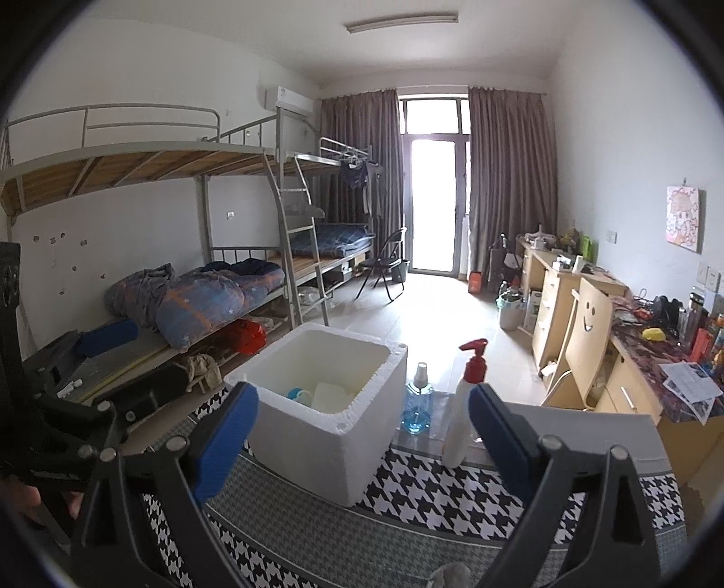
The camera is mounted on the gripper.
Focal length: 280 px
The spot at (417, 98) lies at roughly 2.99 meters from the camera.
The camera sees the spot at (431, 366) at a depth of 1.86 meters.
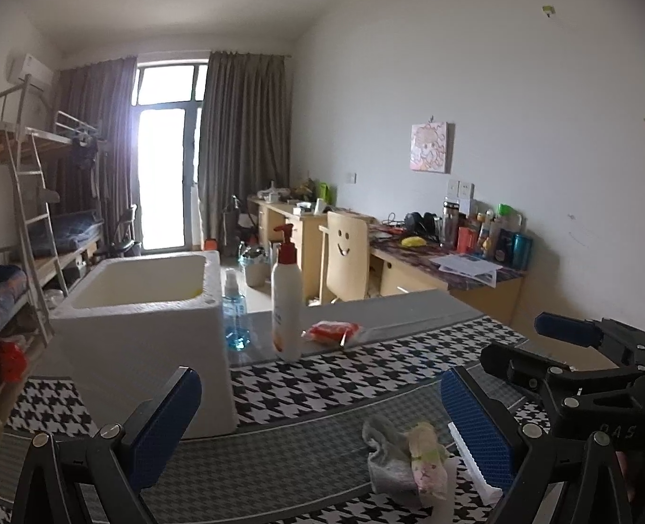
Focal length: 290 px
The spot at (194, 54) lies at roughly 2.77 meters from the camera.
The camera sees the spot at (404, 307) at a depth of 0.61 meters.
